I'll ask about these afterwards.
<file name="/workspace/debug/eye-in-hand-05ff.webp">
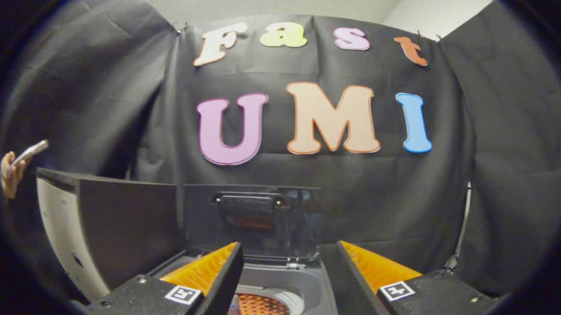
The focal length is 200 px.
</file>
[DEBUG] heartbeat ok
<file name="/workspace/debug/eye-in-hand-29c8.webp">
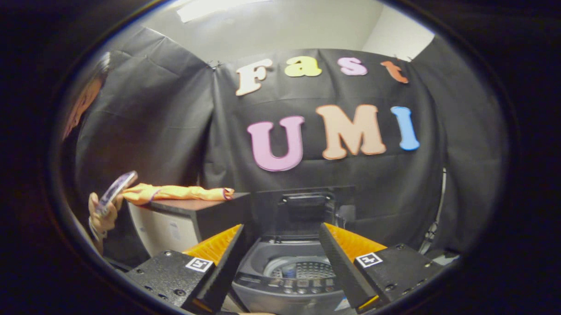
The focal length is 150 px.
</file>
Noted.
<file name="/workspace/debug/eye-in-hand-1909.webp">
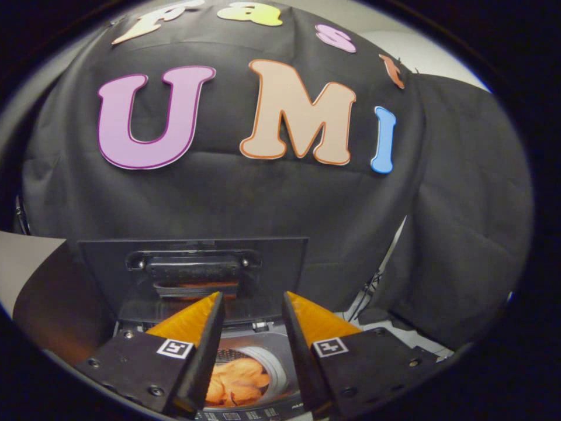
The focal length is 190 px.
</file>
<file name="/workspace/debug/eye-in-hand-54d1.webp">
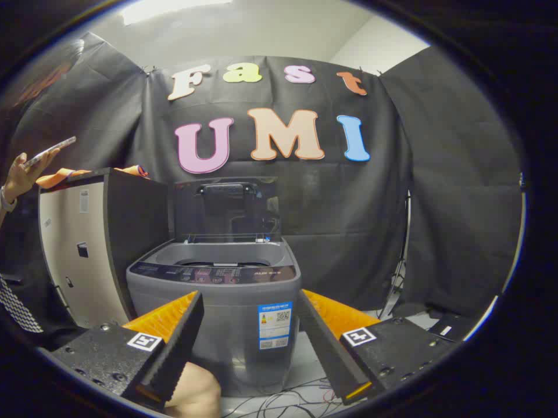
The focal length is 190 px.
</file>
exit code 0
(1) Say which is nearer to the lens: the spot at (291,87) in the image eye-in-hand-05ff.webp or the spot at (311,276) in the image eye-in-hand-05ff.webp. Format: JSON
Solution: {"value": "spot at (311,276) in the image eye-in-hand-05ff.webp"}
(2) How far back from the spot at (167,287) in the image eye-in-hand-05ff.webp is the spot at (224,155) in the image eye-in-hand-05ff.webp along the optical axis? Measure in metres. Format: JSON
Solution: {"value_m": 0.614}
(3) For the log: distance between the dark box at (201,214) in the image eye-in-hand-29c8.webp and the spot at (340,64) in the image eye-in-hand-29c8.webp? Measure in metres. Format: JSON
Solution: {"value_m": 1.048}
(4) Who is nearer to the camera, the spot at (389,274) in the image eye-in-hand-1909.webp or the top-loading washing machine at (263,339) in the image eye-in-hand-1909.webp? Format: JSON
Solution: {"value": "top-loading washing machine at (263,339) in the image eye-in-hand-1909.webp"}
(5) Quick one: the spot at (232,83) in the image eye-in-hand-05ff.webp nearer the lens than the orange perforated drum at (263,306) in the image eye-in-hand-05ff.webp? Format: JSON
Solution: {"value": false}
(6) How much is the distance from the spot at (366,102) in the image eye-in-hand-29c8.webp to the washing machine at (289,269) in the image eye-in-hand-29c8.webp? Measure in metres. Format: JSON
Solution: {"value_m": 0.909}
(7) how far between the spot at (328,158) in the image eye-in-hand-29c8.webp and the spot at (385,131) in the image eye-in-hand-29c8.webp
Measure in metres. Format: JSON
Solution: {"value_m": 0.355}
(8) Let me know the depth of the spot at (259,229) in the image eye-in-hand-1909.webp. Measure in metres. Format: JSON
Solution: {"value_m": 0.481}
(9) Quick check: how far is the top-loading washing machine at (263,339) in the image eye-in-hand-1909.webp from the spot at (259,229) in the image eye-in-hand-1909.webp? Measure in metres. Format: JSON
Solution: {"value_m": 0.300}
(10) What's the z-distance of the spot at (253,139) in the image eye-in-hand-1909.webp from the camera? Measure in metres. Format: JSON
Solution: {"value_m": 0.381}
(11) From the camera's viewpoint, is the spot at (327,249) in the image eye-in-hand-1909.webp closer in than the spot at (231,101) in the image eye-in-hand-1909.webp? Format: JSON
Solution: {"value": false}
